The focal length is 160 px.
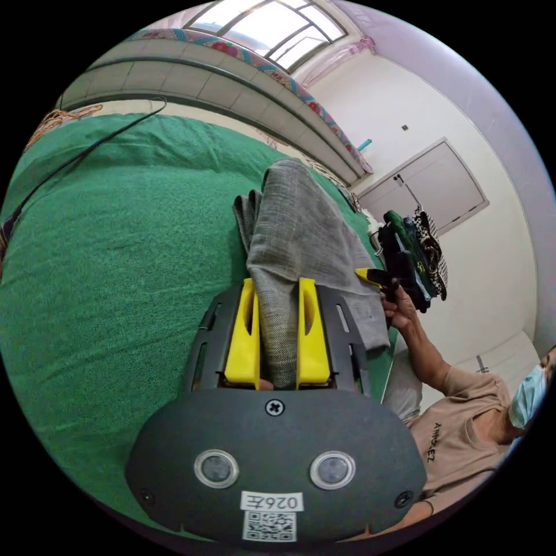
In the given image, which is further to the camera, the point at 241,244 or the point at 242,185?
the point at 242,185

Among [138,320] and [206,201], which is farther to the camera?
[206,201]

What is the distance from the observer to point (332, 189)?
0.607 meters

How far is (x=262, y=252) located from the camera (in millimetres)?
133

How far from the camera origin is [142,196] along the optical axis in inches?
4.76

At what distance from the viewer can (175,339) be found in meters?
0.104

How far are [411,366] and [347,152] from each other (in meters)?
1.872

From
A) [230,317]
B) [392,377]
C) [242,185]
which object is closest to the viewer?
[230,317]

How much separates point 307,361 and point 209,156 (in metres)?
0.312

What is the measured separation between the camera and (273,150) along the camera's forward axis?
0.375 metres

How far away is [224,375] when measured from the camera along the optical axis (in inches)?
2.49

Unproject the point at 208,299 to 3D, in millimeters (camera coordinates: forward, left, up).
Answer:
(133, 61, -14)

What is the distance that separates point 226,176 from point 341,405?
0.990 ft

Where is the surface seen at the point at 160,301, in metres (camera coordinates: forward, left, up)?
(0.106, 0.091, -0.014)

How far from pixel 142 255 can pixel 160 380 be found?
0.098m

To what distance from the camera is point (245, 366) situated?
6.6 cm

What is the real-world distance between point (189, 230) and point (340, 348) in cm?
16.2

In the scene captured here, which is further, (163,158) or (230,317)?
(163,158)

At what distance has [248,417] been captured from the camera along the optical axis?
4.3cm

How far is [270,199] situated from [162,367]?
16.7cm

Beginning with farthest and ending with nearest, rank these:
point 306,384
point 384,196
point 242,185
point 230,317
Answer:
point 384,196
point 242,185
point 230,317
point 306,384

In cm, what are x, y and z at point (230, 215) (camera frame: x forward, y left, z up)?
(18.9, 6.0, 8.4)

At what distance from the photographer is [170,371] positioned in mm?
92
